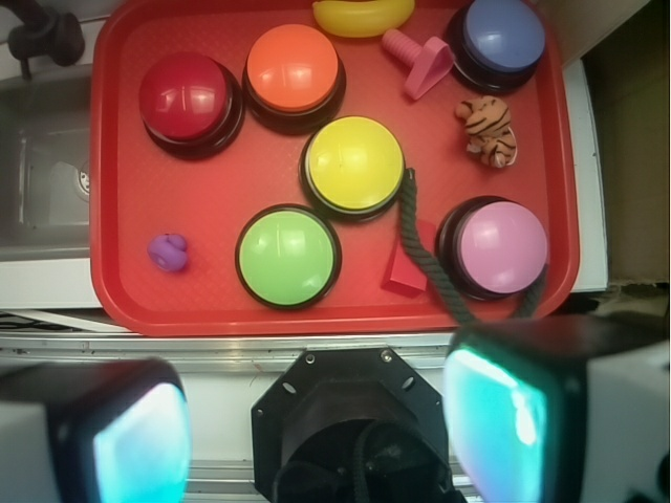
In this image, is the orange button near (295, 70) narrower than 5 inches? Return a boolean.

true

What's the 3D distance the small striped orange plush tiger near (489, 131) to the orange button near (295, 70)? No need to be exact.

approx. 6 inches

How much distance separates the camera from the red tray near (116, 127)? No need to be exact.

approx. 12 inches

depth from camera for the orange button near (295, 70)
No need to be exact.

approx. 11 inches

